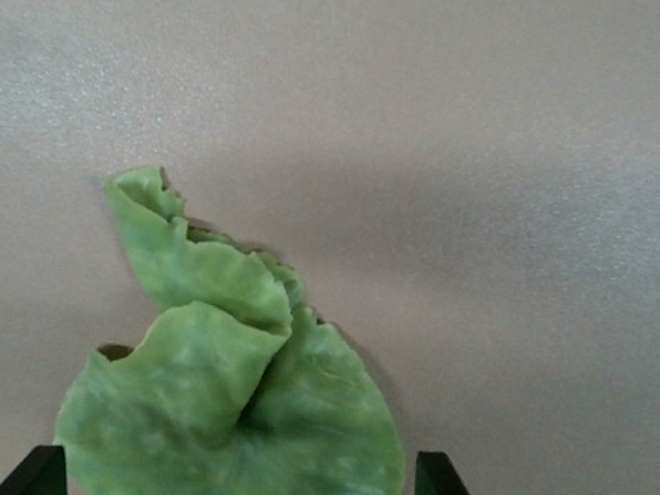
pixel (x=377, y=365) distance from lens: 190 millimeters
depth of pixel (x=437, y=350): 190 millimeters
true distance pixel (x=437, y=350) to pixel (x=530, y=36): 97 millimeters
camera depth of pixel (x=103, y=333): 183 millimeters
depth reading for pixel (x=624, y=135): 183 millimeters
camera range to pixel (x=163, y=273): 172 millimeters
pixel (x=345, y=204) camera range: 181 millimeters
